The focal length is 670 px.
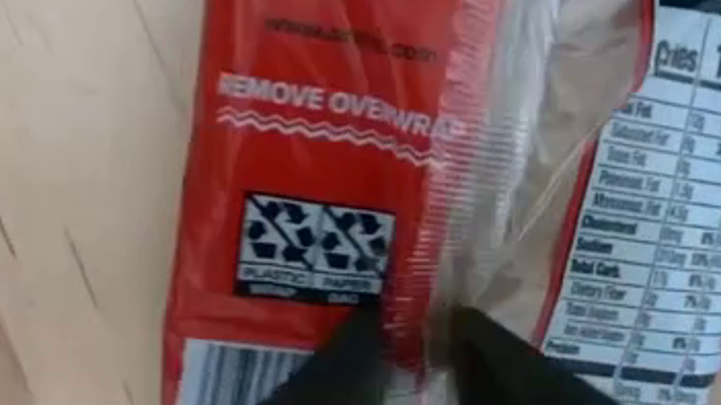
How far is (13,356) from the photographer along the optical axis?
0.347 feet

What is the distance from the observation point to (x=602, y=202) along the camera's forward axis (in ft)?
0.324

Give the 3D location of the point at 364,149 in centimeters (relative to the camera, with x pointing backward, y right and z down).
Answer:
(-9.2, 0.1, -0.7)

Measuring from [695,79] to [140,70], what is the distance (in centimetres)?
8.2

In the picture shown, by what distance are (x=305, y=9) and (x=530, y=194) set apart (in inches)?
1.66

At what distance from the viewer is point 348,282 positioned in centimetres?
9.6

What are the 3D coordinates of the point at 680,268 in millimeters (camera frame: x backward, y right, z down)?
(-102, 50, 10)

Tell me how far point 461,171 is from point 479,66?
15mm

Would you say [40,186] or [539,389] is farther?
[40,186]

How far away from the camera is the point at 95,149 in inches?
3.99

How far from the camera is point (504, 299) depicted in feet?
0.335

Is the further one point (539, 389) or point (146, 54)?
point (146, 54)

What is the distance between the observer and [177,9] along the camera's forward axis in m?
0.098

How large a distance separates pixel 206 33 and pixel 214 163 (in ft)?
0.056

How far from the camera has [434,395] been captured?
102 mm

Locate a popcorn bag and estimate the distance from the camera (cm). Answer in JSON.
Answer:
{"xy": [346, 91], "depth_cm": 9.1}

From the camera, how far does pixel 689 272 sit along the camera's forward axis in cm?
10.3

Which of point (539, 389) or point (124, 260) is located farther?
point (124, 260)
